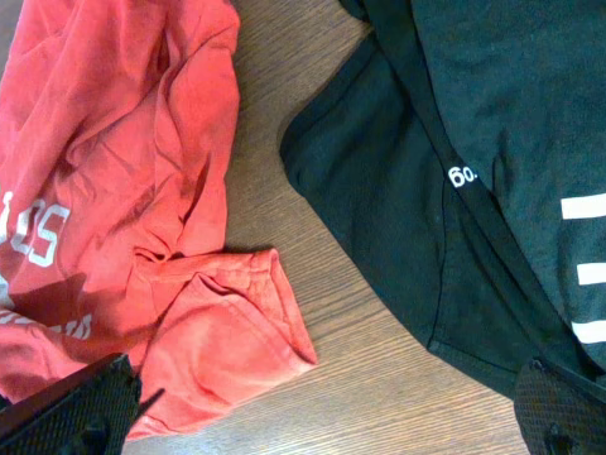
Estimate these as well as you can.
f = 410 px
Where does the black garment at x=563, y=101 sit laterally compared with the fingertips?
right: 12.4cm
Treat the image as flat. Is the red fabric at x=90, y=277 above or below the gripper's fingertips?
above
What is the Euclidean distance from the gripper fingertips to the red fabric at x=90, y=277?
about 29.5cm
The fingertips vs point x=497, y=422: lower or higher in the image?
higher
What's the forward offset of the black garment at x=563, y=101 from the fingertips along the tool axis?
about 15.1cm
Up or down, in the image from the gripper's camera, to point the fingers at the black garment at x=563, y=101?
up
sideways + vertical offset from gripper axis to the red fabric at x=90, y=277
left: 18.9cm; down: 10.0cm
